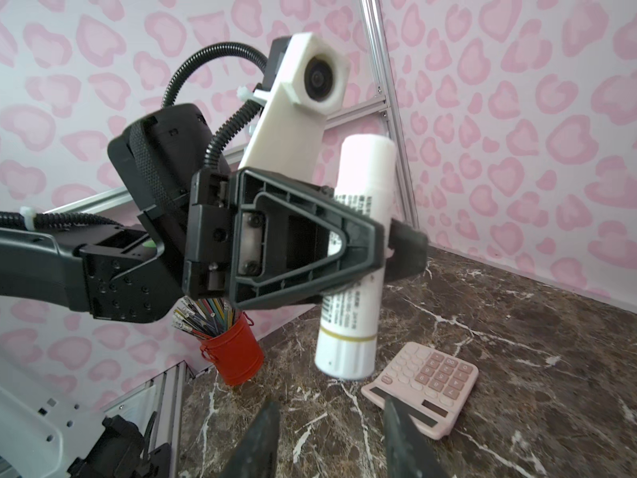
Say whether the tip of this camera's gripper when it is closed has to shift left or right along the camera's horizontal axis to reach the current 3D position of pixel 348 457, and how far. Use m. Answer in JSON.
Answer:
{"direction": "right", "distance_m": 0.038}

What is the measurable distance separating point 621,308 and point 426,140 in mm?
482

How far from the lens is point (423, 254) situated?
0.358 ft

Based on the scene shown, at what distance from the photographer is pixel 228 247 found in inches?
5.55

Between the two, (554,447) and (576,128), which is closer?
(554,447)

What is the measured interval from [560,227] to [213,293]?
0.601m

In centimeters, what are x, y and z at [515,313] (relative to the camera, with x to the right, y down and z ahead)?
(35.1, 12.4, 46.3)

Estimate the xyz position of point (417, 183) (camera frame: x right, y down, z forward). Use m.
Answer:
(0.287, -0.151, 0.764)

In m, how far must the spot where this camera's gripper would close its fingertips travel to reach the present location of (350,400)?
0.388

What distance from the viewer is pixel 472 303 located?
0.517 m

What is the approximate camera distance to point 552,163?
1.475ft

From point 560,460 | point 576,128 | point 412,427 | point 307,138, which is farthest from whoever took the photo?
point 576,128

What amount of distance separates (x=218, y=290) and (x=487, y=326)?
1.583 feet

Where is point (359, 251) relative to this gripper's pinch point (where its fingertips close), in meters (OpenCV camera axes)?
(0.012, -0.047, 0.001)

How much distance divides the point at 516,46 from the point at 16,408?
31.60 inches

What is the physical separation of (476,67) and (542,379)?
1.678 ft

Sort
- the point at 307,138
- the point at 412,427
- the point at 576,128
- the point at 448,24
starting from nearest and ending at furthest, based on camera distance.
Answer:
the point at 412,427, the point at 307,138, the point at 576,128, the point at 448,24

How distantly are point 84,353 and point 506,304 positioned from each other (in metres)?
0.860

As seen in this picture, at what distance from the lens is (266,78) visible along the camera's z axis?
6.58 inches

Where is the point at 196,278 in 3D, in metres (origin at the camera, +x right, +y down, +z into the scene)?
(-0.061, 0.019, 0.138)

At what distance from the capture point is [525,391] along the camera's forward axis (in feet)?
1.150

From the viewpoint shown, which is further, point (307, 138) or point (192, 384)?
point (192, 384)

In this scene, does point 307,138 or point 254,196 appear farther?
point 307,138

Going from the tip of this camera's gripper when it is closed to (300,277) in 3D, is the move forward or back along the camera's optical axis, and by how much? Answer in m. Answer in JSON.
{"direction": "forward", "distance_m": 0.020}

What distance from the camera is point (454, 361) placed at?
40.7 centimetres

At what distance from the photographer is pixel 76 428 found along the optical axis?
1.043 feet

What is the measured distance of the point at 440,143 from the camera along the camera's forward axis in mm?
643
